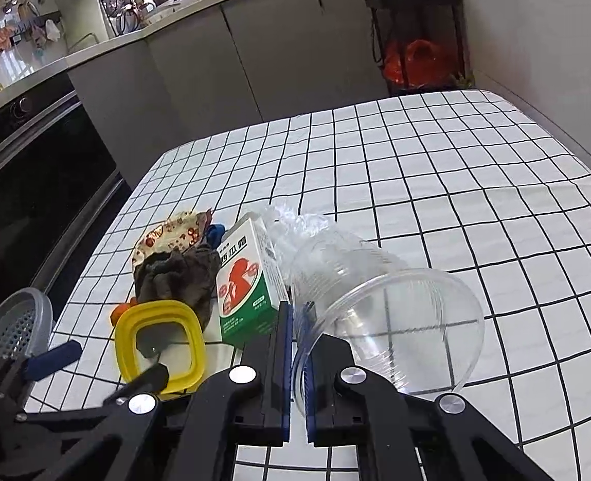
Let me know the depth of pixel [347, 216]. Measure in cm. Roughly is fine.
31 centimetres

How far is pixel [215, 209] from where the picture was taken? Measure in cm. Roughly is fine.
40 centimetres

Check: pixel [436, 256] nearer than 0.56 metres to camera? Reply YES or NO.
YES

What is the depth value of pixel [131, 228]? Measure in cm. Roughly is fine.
43 centimetres

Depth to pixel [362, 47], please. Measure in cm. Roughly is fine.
100 centimetres

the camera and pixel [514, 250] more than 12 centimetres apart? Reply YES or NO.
YES

